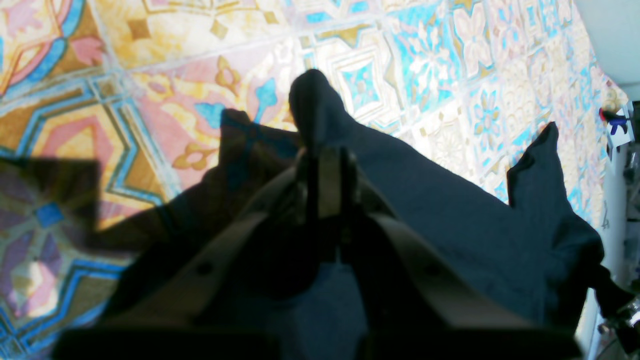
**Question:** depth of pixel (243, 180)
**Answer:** Estimated at 5.9 inches.

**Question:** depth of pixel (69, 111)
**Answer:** Estimated at 4.3 inches.

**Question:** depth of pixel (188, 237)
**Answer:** Estimated at 5.2 inches.

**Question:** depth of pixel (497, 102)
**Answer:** Estimated at 12.7 inches.

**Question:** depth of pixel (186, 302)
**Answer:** Estimated at 2.2 inches.

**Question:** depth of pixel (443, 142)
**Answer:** Estimated at 10.1 inches.

